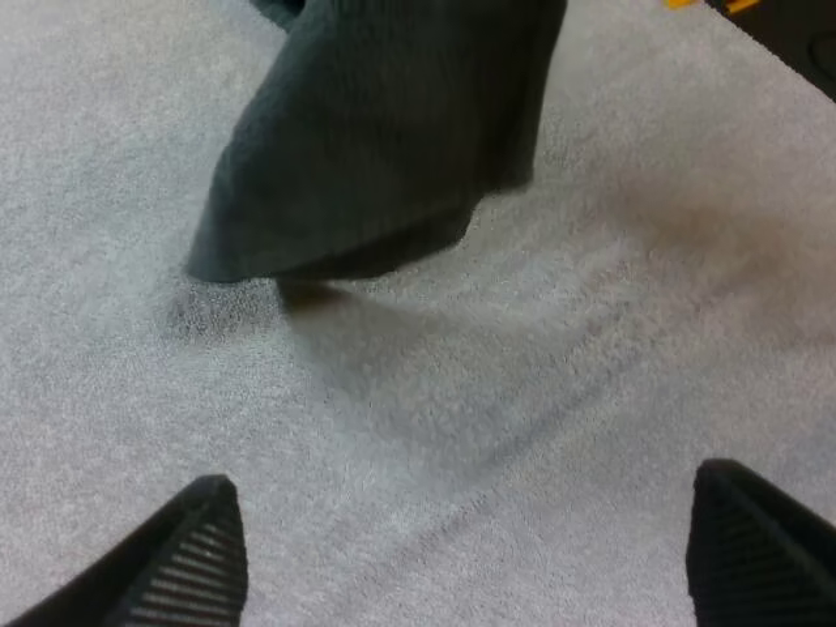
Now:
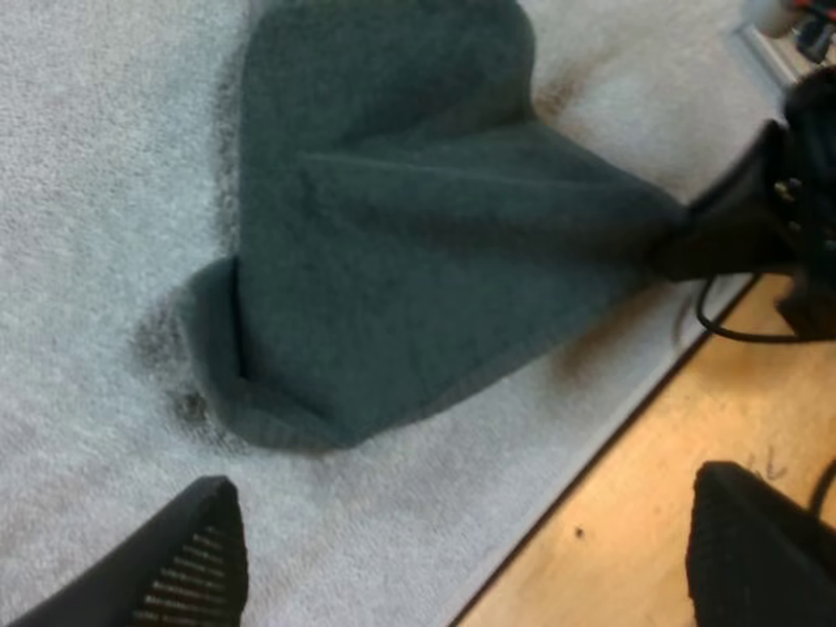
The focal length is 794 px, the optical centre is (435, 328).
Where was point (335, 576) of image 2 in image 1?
out of view
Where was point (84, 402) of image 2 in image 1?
[302, 573]
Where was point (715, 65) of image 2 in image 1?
out of view
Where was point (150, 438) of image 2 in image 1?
[352, 603]
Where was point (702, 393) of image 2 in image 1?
out of view
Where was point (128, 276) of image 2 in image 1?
[336, 468]
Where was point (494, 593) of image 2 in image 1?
out of view
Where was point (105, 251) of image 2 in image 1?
[318, 449]
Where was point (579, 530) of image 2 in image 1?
out of view
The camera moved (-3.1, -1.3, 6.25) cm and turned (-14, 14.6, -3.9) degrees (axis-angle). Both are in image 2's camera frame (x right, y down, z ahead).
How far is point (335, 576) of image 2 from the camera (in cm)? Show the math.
Match in image 1: out of view, so can't triangulate
Depth by eye ≈ 33.9 cm
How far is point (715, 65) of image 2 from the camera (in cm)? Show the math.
Match in image 1: out of view, so can't triangulate
Depth by eye ≈ 53.1 cm
